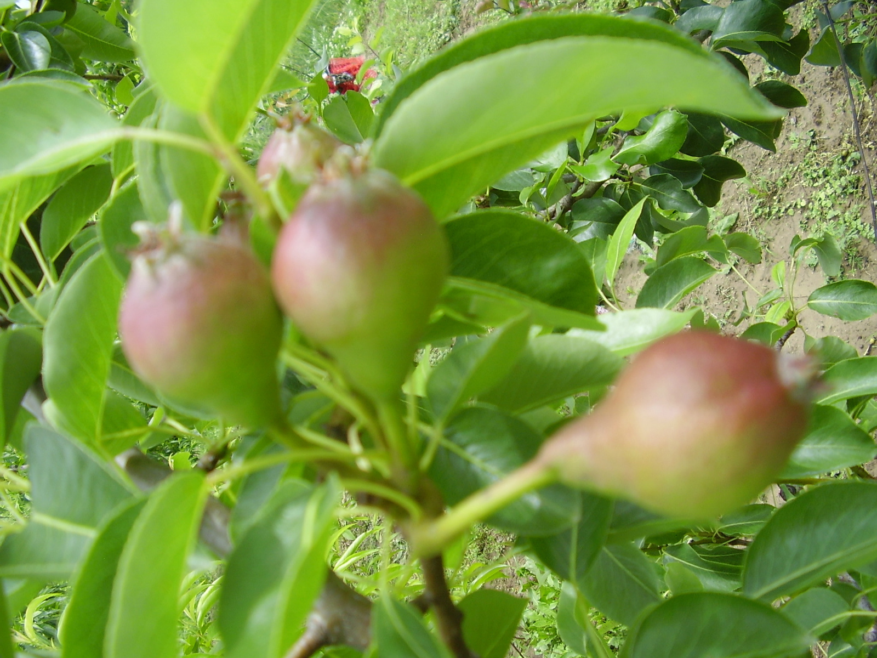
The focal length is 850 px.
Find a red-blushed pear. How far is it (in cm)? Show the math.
Position in the image: (688, 425)
Opposite edges: (539, 463), (809, 386)
Apparent size = √((809 - 539)² + (463 - 386)²) = 281 px
True size ≈ 3.7 cm
Depth = focal length · true size / apparent size = 850 · 3.7 / 281 = 11.2 cm
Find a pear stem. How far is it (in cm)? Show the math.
Position in the image: (479, 508)
Opposite edges: (412, 548), (551, 466)
Apparent size = √((551 - 412)² + (548 - 466)²) = 161 px
True size ≈ 2.5 cm
Depth = focal length · true size / apparent size = 850 · 2.5 / 161 = 13.2 cm
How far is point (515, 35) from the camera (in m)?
0.16
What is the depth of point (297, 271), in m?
0.12
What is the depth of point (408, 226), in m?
0.12
